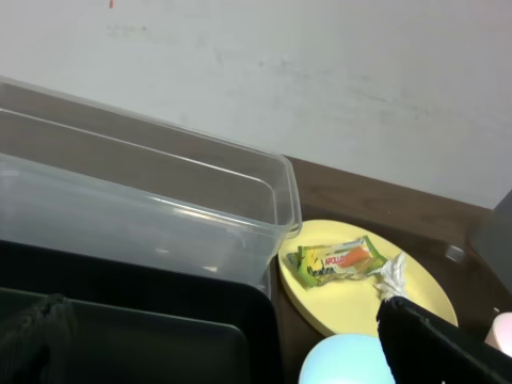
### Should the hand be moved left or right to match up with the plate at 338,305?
right

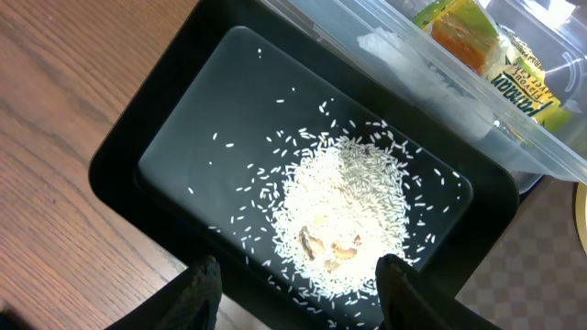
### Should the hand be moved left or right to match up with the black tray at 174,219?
left

